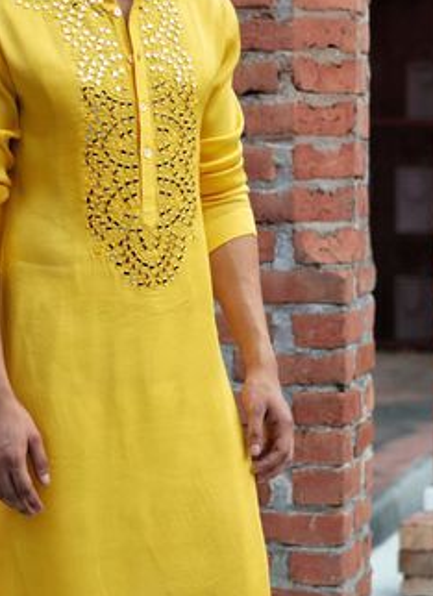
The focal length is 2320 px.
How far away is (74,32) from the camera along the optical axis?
3.44m

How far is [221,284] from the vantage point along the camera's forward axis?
3.81 m

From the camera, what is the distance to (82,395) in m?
3.46

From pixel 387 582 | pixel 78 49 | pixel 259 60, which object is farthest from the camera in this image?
pixel 387 582

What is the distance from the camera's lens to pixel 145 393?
3492mm

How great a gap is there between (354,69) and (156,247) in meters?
1.54

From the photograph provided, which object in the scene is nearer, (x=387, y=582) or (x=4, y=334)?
(x=4, y=334)

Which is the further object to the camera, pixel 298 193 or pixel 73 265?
pixel 298 193

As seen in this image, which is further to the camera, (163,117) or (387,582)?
(387,582)

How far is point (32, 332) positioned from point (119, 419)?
19 centimetres

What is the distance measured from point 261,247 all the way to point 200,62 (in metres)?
1.34

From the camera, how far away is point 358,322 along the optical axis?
5.00 metres

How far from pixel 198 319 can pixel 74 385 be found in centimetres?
24

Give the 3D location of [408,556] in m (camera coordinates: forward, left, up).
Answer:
(6.44, -0.53, -0.71)

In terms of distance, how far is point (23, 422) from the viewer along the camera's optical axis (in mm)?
3387

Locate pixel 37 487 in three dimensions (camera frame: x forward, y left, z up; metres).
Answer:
(3.44, 0.27, -0.28)

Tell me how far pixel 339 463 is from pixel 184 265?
144 cm

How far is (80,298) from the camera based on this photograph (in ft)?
11.3

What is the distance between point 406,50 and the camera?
14.9 m

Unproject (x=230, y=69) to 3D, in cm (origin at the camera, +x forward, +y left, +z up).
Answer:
(373, -2, 37)

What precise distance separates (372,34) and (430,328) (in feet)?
6.24

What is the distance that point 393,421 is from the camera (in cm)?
1122

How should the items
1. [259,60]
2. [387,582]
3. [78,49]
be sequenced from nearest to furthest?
[78,49], [259,60], [387,582]
